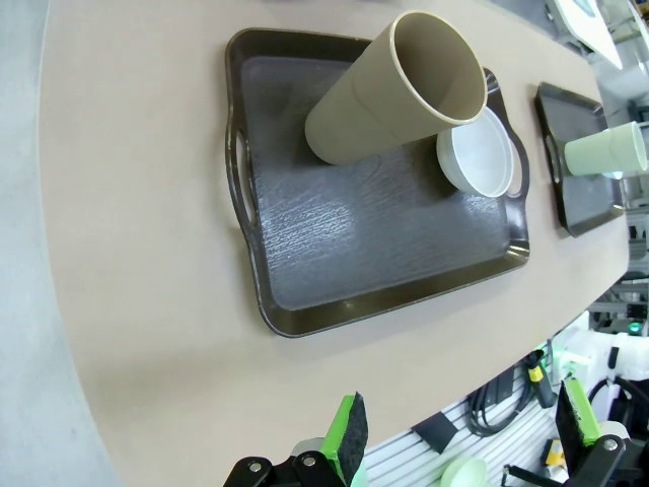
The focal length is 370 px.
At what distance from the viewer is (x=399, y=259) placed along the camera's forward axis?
15.74 inches

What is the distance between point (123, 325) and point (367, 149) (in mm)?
251

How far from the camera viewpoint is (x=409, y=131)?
243 millimetres

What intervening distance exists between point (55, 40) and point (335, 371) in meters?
0.432

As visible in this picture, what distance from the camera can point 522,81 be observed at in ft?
1.840

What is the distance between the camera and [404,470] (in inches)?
23.57

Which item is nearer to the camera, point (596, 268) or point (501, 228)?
point (501, 228)

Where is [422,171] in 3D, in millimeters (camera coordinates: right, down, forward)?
(117, -92, 420)

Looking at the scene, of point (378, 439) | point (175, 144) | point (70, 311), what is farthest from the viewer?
point (378, 439)

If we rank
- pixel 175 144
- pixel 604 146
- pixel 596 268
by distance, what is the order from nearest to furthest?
pixel 175 144 < pixel 604 146 < pixel 596 268

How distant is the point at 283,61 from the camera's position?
33.6 cm

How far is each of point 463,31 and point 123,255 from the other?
1.856 feet

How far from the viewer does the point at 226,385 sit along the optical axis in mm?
311

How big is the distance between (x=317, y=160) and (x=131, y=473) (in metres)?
0.353

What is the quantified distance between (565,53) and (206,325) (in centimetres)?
100.0

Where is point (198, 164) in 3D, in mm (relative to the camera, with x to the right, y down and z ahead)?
(-109, -73, 301)

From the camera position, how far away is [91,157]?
256 millimetres

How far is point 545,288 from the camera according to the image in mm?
574

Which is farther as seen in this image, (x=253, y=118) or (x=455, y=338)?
(x=455, y=338)

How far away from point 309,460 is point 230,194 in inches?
9.40

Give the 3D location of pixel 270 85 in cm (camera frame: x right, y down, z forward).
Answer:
(-5.2, -15.8, 32.9)

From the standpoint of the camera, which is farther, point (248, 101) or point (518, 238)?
point (518, 238)

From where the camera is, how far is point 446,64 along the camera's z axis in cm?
24.7
